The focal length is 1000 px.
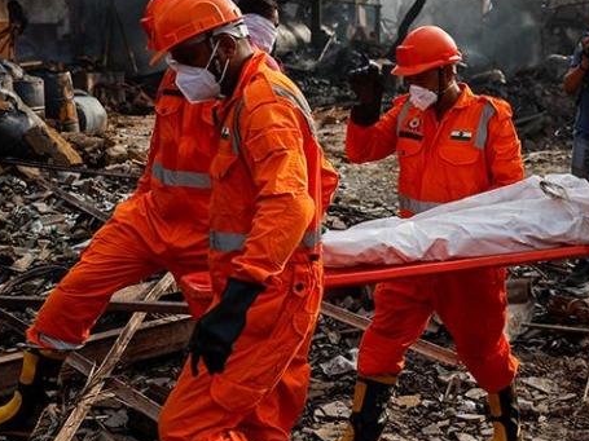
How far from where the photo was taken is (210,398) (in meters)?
2.93

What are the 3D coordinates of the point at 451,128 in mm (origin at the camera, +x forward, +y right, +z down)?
(4225, 673, -395)

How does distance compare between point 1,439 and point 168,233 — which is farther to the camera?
point 1,439

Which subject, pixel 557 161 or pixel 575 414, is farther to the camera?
pixel 557 161

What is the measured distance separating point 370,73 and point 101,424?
210cm

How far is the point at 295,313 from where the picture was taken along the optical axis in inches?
118

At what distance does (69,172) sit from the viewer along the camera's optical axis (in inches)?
423

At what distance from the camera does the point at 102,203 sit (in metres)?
9.52

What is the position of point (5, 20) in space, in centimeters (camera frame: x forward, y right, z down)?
(1652, -451, -319)

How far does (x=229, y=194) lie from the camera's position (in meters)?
3.17

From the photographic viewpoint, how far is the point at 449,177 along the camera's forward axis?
4.24 m

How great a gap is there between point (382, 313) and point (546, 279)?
11.3ft

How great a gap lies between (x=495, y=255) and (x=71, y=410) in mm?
1556

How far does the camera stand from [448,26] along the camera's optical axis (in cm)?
3174

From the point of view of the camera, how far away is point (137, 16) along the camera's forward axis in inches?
908

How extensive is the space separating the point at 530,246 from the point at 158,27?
152 centimetres

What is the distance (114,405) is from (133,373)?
0.42 m

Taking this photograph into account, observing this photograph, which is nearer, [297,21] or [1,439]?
[1,439]

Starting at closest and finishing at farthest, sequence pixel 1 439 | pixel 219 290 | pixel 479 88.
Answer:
pixel 219 290
pixel 1 439
pixel 479 88

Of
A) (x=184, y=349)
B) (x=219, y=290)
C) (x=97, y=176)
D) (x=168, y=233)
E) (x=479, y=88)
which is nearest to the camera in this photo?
(x=219, y=290)

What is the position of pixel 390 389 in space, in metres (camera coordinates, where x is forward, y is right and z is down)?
(4.21, 0.41, 0.71)

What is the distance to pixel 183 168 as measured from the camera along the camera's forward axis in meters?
3.80

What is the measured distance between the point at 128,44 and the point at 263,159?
1989cm
